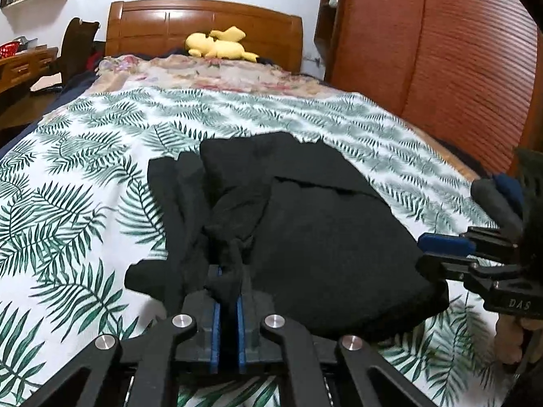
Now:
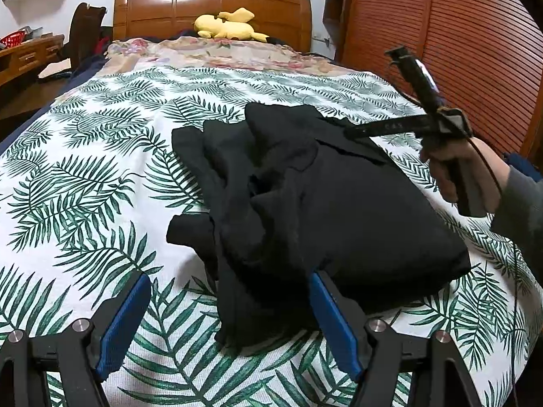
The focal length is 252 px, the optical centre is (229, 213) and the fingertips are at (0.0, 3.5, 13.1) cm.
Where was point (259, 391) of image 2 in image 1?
out of view
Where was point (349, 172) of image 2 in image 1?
[310, 206]
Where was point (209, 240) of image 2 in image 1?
[162, 288]
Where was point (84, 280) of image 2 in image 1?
[55, 313]
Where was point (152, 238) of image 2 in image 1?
[119, 276]
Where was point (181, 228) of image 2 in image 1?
[137, 277]
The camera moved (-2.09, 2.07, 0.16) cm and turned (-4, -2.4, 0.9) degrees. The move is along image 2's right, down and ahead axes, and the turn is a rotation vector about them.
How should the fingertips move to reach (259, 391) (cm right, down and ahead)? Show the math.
Match in image 1: out of view, so can't triangulate
Depth: about 11.3 cm
Right of the camera: about 1.7 cm
Down from the camera: about 9.9 cm
From the fingertips = (right, down, depth) - fingertips = (1.7, 9.9, 11.3) - (0.0, 3.5, 13.1) = (1.7, 6.4, -1.8) cm
If I closed now, would that point be between the fingertips? no
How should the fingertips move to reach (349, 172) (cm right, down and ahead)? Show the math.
Match in image 1: (310, 206)
Lens distortion: too large to triangulate
Depth: about 16.4 cm
Right of the camera: about 8.6 cm
Down from the camera: about -2.9 cm
From the fingertips = (right, down, depth) - fingertips = (8.6, -2.9, 16.4) - (0.0, 3.5, 13.1) = (8.6, -6.4, 3.3) cm
If I closed now, would that point be between the fingertips? no
